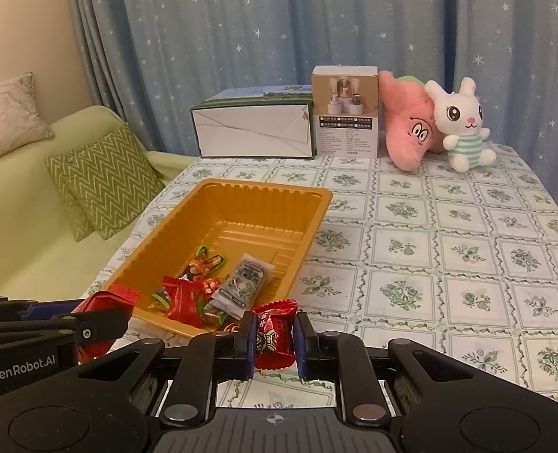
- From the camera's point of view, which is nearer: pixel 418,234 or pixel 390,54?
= pixel 418,234
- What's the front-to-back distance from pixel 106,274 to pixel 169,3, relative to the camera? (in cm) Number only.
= 52.2
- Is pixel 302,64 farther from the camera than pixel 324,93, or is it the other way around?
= pixel 302,64
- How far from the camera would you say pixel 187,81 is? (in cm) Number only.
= 115.4
